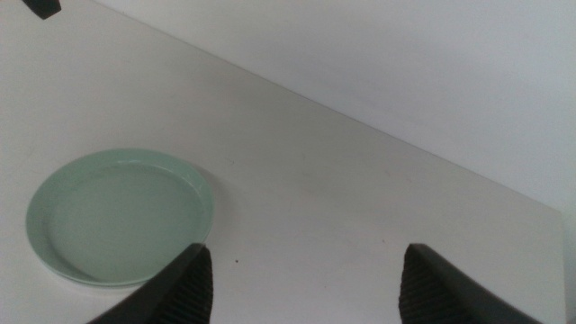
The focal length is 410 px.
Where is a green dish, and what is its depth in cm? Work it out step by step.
Position in the image: (121, 208)
Endpoints: (46, 264), (189, 165)
Apparent span = sqrt((189 - 46)^2 + (264 - 165)^2) = 174 px
Physical span: about 18.7 cm
Distance = focal length * physical span / apparent span = 410 * 18.7 / 174 = 44.1 cm
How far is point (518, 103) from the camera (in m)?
0.566
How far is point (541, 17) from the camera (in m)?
0.495
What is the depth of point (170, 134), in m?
0.569
